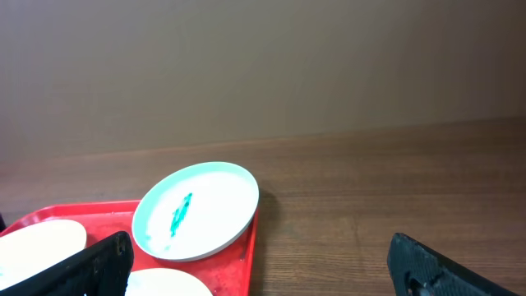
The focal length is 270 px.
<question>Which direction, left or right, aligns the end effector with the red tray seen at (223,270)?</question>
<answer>left</answer>
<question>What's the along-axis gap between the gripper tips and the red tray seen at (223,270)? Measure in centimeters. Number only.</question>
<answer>14.8</answer>
